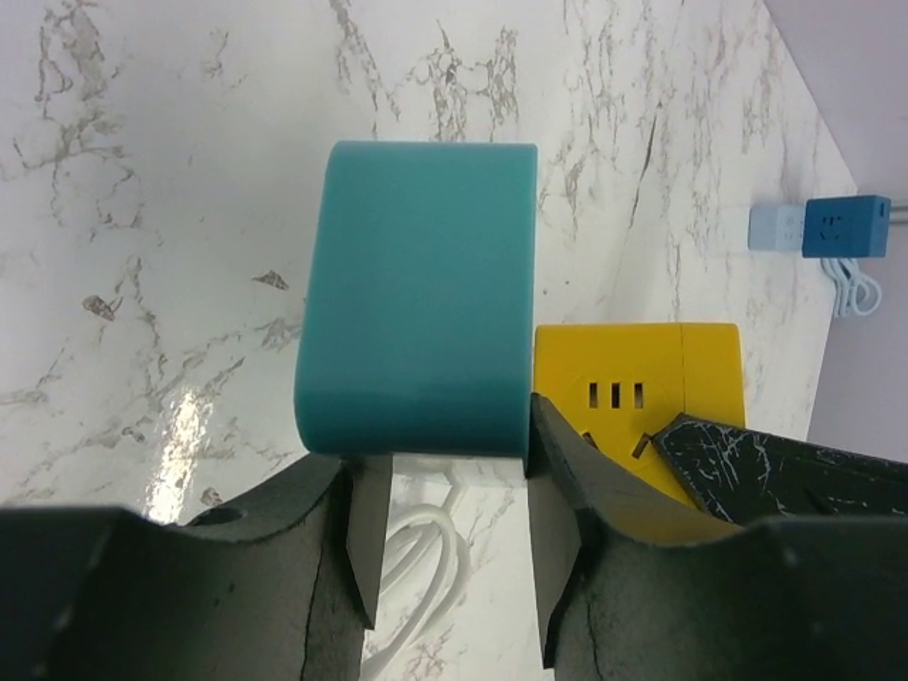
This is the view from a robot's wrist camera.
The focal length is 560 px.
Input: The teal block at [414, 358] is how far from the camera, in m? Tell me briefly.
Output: The teal block at [414, 358] has a depth from the camera of 0.086 m.
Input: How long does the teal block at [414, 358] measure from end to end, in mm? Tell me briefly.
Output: At its longest, the teal block at [414, 358] measures roughly 53 mm.
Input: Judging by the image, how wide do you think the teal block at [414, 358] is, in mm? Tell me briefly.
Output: The teal block at [414, 358] measures 36 mm across.
